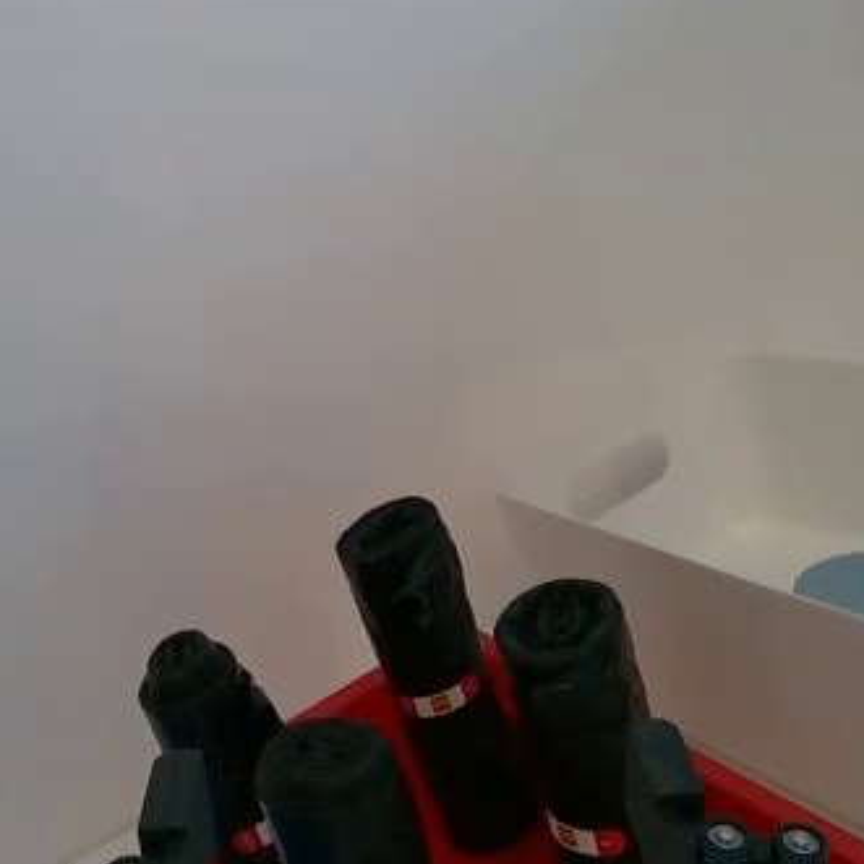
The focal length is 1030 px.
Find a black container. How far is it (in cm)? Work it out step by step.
Pixel: (398, 552)
Endpoints: (396, 693), (481, 660)
Size in the image = √((481 − 396)² + (693 − 660)²) = 91 px
Real size ≈ 3.7 cm
Depth = focal length × real size ÷ size in the image = 1030 × 3.7 ÷ 91 = 41.9 cm
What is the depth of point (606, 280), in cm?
63.1
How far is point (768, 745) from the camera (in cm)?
42.3
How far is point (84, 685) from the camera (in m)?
0.515
